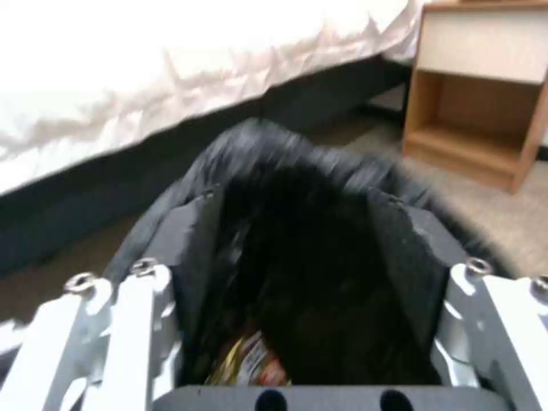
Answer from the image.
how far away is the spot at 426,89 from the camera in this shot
Maybe 1.146 m.
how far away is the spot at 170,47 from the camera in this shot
Maybe 0.495 m.
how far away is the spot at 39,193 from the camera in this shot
Maybe 0.450 m.
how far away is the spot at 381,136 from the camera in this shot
Maybe 1.339 m.
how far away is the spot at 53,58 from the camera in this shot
Maybe 0.402 m.
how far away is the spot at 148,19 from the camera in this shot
Maybe 0.466 m.
